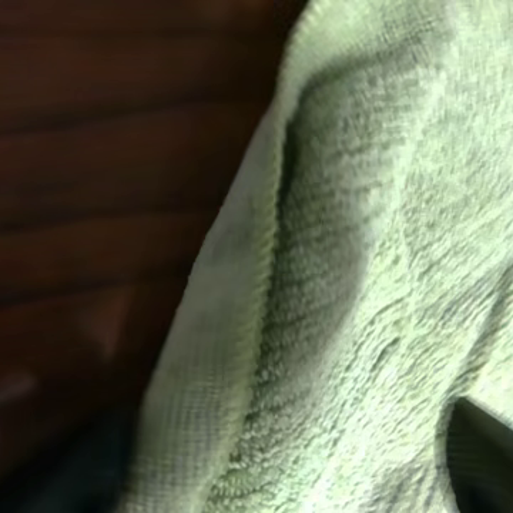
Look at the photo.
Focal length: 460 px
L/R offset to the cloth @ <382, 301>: right: 0.03 m
